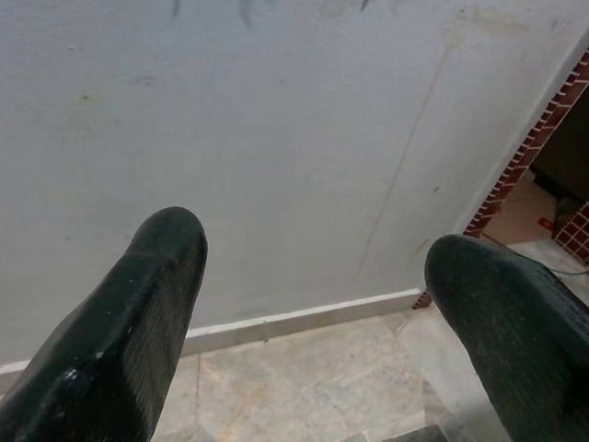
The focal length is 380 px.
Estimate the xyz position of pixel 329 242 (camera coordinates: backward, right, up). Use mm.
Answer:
(-847, 79, -58)

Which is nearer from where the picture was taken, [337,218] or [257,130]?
[257,130]

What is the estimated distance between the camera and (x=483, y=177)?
2.932 feet

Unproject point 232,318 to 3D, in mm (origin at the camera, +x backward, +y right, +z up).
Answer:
(-909, -152, -245)

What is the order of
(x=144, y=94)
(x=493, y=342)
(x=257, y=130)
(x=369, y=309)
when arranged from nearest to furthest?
(x=493, y=342) → (x=144, y=94) → (x=257, y=130) → (x=369, y=309)

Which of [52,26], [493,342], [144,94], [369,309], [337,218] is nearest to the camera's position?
[493,342]

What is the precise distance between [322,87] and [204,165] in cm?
22.3

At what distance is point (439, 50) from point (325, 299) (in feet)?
2.123

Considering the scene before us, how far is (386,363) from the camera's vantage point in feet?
3.371

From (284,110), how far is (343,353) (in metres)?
0.707

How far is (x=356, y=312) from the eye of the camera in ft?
3.551

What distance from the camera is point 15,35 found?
412mm

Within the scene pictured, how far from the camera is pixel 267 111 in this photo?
0.578 meters

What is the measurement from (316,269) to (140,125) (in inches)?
20.52

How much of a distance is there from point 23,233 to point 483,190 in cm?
94.8

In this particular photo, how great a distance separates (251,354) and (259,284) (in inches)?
9.13

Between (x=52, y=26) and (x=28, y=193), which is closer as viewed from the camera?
(x=52, y=26)

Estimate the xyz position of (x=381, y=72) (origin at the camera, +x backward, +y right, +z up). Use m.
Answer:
(-0.605, 0.140, 0.234)

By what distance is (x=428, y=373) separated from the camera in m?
1.030

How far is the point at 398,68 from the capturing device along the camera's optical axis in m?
0.611

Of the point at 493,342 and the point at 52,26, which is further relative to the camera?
the point at 52,26

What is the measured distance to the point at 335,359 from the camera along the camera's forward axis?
1.003 meters

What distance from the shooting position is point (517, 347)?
70 millimetres
